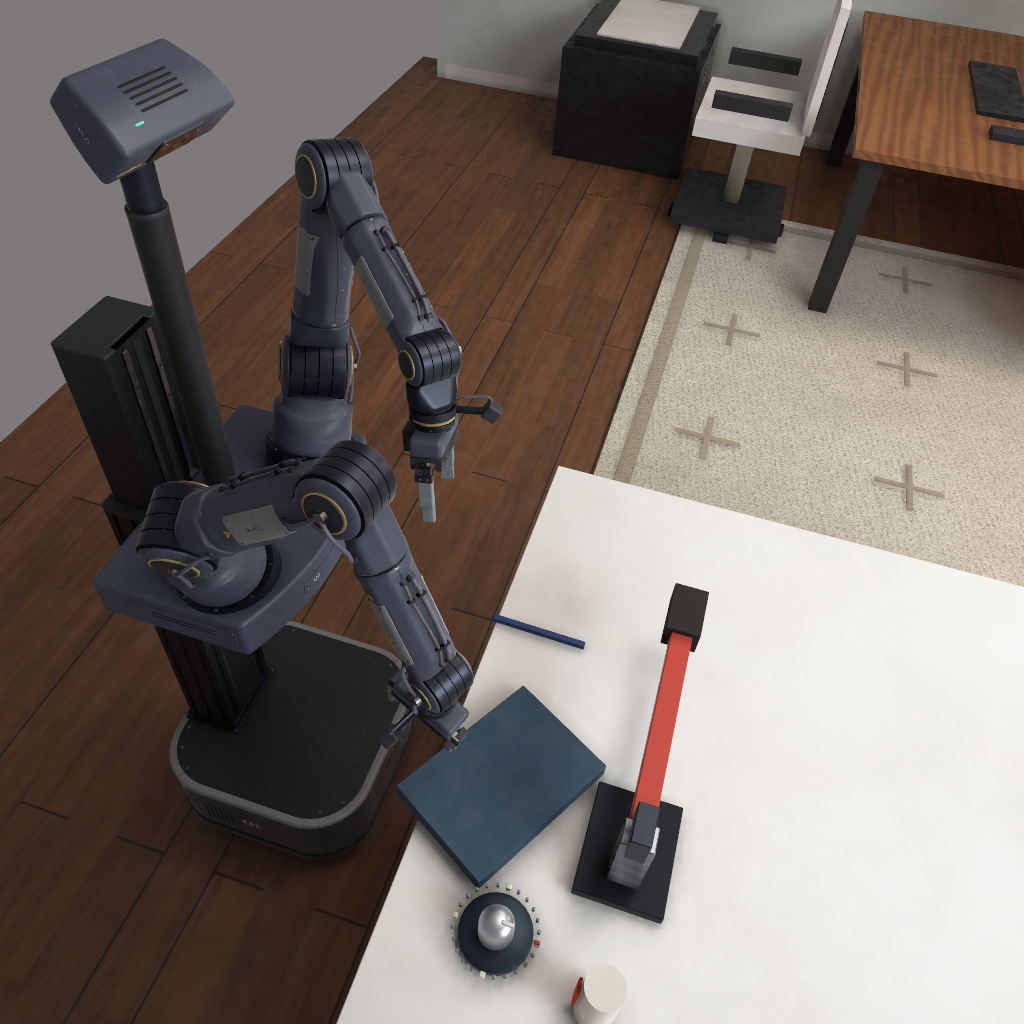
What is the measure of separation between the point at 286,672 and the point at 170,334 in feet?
3.584

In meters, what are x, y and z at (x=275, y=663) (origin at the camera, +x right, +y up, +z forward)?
(-0.581, -0.372, 2.071)

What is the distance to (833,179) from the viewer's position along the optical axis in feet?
15.185

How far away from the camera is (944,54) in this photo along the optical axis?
3.918 m

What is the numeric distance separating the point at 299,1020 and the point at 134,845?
573mm

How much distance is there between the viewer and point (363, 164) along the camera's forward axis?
1192 millimetres

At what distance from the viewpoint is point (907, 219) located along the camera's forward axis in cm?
436.7

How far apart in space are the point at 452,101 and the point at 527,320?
223.7 centimetres

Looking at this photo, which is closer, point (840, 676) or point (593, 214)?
point (840, 676)

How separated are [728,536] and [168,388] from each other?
1128mm

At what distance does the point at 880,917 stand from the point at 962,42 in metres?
4.298

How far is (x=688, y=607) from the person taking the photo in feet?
4.751

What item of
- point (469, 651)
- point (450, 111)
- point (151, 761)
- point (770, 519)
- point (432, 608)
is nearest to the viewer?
point (432, 608)

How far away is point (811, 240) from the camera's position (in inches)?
162.49

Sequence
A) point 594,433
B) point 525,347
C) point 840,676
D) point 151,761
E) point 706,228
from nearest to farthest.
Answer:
1. point 840,676
2. point 151,761
3. point 594,433
4. point 525,347
5. point 706,228

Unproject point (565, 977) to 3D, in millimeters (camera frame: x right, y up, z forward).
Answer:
(76, -661, 1197)

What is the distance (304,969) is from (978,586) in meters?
1.653

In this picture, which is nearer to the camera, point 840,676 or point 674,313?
point 840,676

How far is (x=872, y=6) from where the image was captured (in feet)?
14.212

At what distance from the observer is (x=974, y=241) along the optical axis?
4253 mm

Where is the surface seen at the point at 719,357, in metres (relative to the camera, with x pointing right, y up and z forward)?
(0.844, 0.629, 3.432)

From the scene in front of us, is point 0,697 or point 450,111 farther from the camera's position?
point 450,111

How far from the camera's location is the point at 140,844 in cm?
200.5
